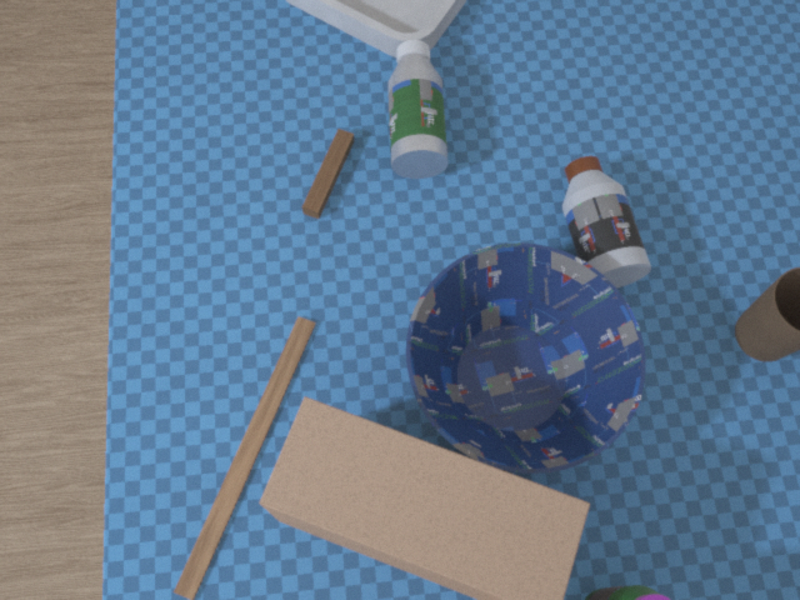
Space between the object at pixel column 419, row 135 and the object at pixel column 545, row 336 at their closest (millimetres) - 107 millimetres
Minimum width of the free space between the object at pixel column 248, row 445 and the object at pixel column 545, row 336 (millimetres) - 100 millimetres
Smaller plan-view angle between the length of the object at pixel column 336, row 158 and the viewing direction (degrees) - 16 deg
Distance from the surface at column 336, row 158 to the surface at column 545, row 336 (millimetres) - 237 millimetres
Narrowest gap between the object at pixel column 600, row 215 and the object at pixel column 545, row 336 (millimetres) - 24 millimetres
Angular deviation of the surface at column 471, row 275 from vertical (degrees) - 30 deg
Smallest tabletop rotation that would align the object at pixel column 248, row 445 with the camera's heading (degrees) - 17 deg
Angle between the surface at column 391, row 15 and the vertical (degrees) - 90 deg
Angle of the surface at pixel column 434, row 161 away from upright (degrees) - 0 deg
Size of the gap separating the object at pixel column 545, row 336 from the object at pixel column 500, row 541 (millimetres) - 9 millimetres
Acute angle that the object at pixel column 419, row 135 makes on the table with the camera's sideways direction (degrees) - 88 deg
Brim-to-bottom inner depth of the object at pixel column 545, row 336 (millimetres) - 68 millimetres
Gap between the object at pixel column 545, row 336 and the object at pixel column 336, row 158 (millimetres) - 138 millimetres
